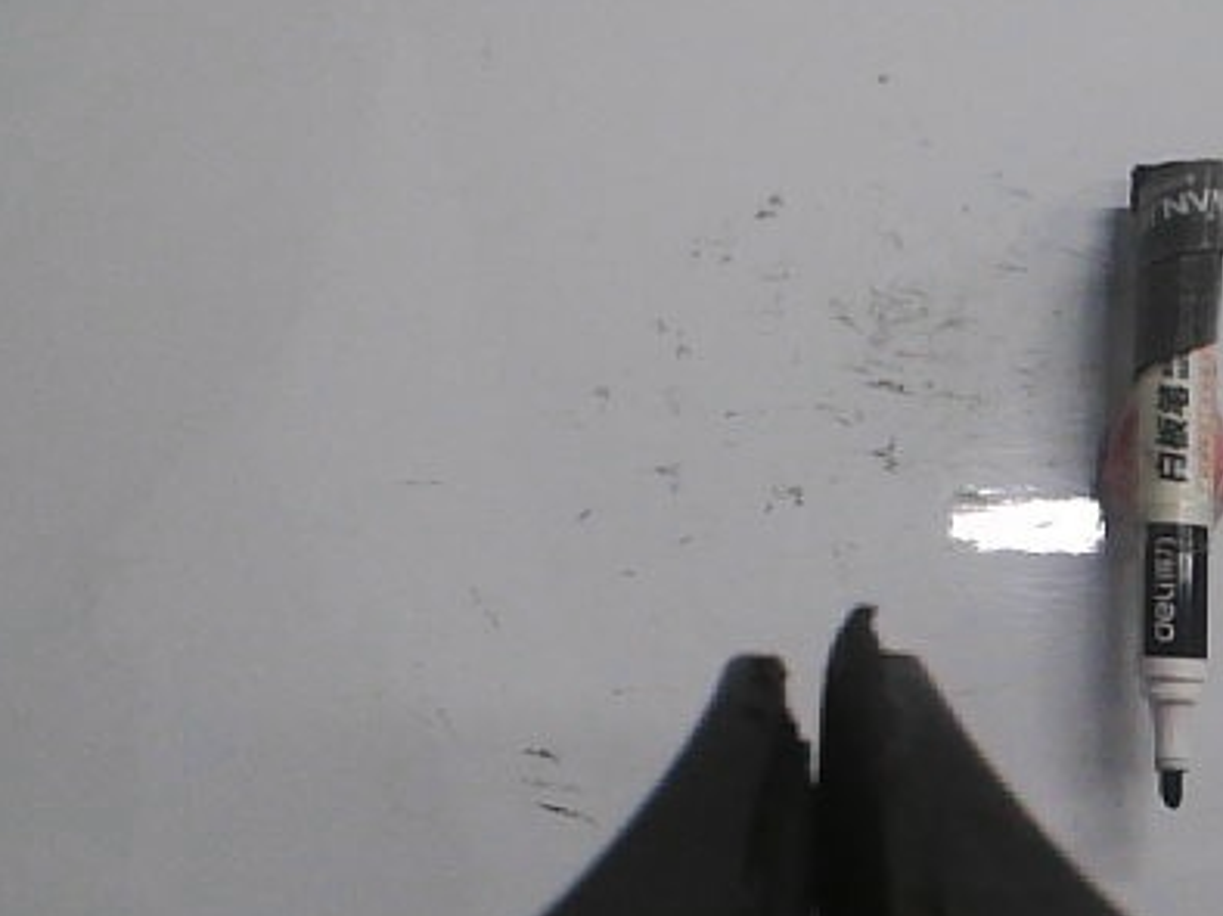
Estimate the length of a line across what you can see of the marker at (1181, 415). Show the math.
Real size ≈ 13.0 cm
Edge pixels: (1179, 163), (1185, 768)
Size in the image = √((1185 − 1179)² + (768 − 163)²) = 605 px
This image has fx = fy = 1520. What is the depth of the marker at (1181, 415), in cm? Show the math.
Depth = focal length × real size ÷ size in the image = 1520 × 13.0 ÷ 605 = 32.7 cm
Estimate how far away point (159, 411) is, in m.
0.349
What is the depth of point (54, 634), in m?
0.343
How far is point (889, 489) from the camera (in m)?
0.349
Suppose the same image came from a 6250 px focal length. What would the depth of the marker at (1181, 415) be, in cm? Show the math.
Depth = focal length × real size ÷ size in the image = 6250 × 13.0 ÷ 605 = 134.3 cm
